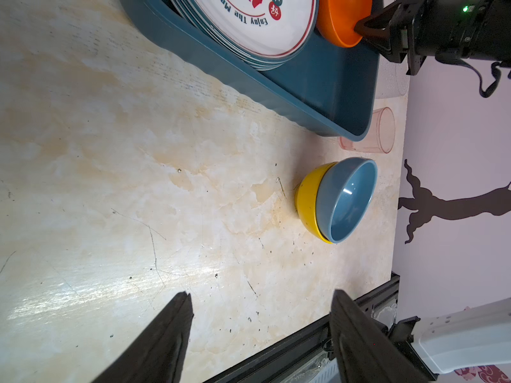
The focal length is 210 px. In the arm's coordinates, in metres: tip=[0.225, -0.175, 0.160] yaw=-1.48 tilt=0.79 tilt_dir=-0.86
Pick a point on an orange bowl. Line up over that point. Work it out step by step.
Orange bowl: pixel (339, 13)
Spot straight below the gripper: (157, 233)
Error right in the picture: about 0.258 m
Error up in the picture: about 0.288 m
Picture right, in the arm's axes = (cos(yaw), sin(yaw)) = (cos(-1.48), sin(-1.48)) = (0.091, -0.996)
Picture up, in the arm's axes = (-sin(yaw), cos(yaw)) = (0.996, 0.091)
Move = error right * picture right + error up * picture up = 0.258 * (0.091, -0.996) + 0.288 * (0.996, 0.091) = (0.310, -0.231) m
New position = tip + move = (0.225, -0.175) + (0.310, -0.231) = (0.535, -0.406) m
Distance to move = sqrt(0.310^2 + (-0.231)^2) = 0.387 m
Lined up already (within 0.02 m)? 0.387 >= 0.02, so no
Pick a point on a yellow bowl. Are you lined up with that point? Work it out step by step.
Yellow bowl: pixel (305, 196)
Spot straight below the gripper: (157, 233)
Error right in the picture: about 0.182 m
Error up in the picture: about 0.027 m
Picture right, in the arm's axes = (cos(yaw), sin(yaw)) = (cos(-1.48), sin(-1.48)) = (0.091, -0.996)
Picture up, in the arm's axes = (-sin(yaw), cos(yaw)) = (0.996, 0.091)
Move = error right * picture right + error up * picture up = 0.182 * (0.091, -0.996) + 0.027 * (0.996, 0.091) = (0.043, -0.179) m
New position = tip + move = (0.225, -0.175) + (0.043, -0.179) = (0.268, -0.354) m
Distance to move = sqrt(0.043^2 + (-0.179)^2) = 0.184 m
Lined up (within 0.02 m)? 0.184 >= 0.02, so no
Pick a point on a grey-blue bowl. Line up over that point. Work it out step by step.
Grey-blue bowl: pixel (350, 197)
Spot straight below the gripper: (157, 233)
Error right in the picture: about 0.265 m
Error up in the picture: about 0.021 m
Picture right, in the arm's axes = (cos(yaw), sin(yaw)) = (cos(-1.48), sin(-1.48)) = (0.091, -0.996)
Picture up, in the arm's axes = (-sin(yaw), cos(yaw)) = (0.996, 0.091)
Move = error right * picture right + error up * picture up = 0.265 * (0.091, -0.996) + 0.021 * (0.996, 0.091) = (0.045, -0.262) m
New position = tip + move = (0.225, -0.175) + (0.045, -0.262) = (0.270, -0.437) m
Distance to move = sqrt(0.045^2 + (-0.262)^2) = 0.266 m
Lined up already (within 0.02 m)? 0.266 >= 0.02, so no
